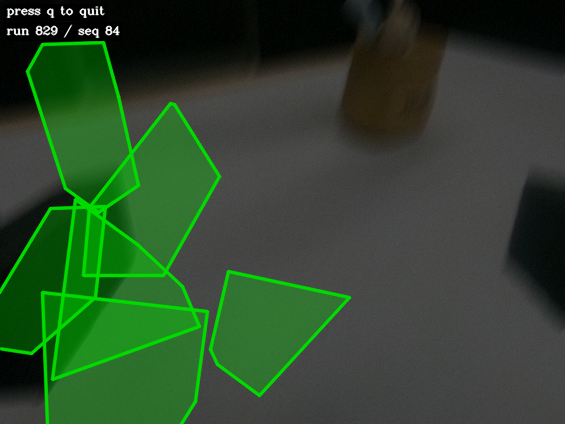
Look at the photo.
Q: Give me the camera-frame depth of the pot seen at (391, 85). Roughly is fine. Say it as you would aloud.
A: Thirty centimetres
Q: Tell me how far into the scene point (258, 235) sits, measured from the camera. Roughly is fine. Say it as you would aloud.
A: Twenty-three centimetres
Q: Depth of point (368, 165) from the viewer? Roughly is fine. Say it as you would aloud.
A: Thirty centimetres
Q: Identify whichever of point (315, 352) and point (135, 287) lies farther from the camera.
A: Point (135, 287)
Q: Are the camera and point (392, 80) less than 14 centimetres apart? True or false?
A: False
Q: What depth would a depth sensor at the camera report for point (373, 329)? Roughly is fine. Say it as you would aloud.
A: Seventeen centimetres
